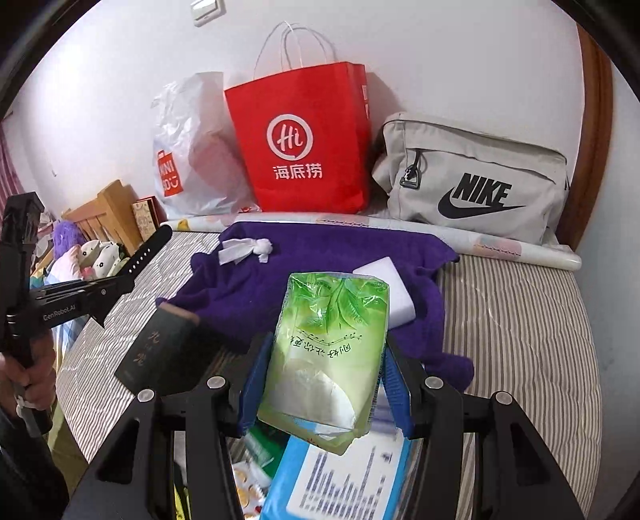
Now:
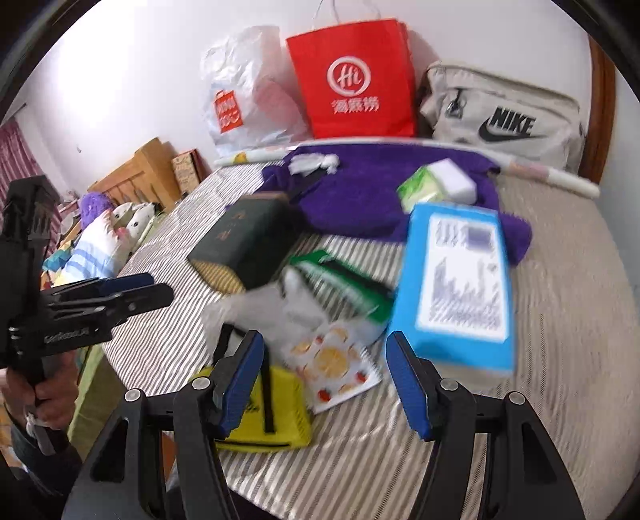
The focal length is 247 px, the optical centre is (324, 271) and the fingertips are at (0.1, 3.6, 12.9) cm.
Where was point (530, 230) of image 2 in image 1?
[472, 363]
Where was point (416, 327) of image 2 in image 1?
[286, 510]
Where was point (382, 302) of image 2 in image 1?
[277, 455]
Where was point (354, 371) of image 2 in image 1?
[253, 505]
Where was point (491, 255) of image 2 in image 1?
[394, 437]
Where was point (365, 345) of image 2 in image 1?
[261, 487]
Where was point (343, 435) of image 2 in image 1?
out of view
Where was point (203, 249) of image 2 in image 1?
[125, 369]
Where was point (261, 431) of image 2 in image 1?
out of view
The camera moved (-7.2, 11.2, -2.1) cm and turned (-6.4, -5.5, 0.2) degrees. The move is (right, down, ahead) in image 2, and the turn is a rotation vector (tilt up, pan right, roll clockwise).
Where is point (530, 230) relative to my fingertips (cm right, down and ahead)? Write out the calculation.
Same point in image 1: (472, 363)
Lens distortion: too large to triangulate
Depth ≈ 19.2 cm
Right of the camera ≈ 22.0 cm
Down from the camera ≈ -4.4 cm
From the fingertips = (right, down, depth) − fingertips = (22.0, -4.4, 19.2) − (0.1, 3.6, 12.9) = (21.9, -8.0, 6.3) cm
Between the fingers? no
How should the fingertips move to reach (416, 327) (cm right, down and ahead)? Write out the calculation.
Same point in image 1: (286, 510)
Lens distortion: too large to triangulate
Depth ≈ 14.5 cm
Right of the camera ≈ 5.8 cm
Down from the camera ≈ 3.5 cm
From the fingertips = (right, down, depth) − fingertips = (5.8, 3.5, 14.5) − (0.1, 3.6, 12.9) = (5.7, -0.1, 1.6) cm
Between the fingers? no
